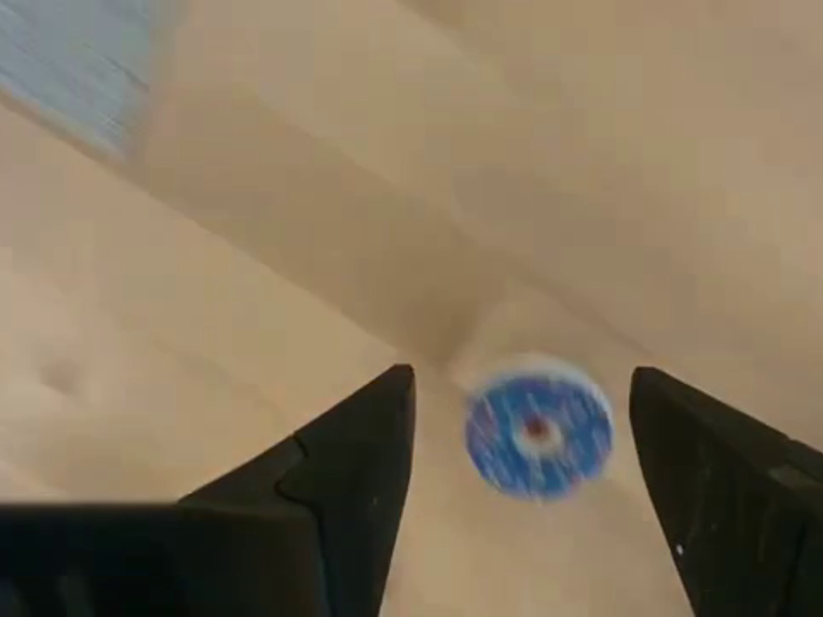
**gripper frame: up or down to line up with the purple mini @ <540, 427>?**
Go down.

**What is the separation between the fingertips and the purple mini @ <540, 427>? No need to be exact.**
My estimate: 67 millimetres.

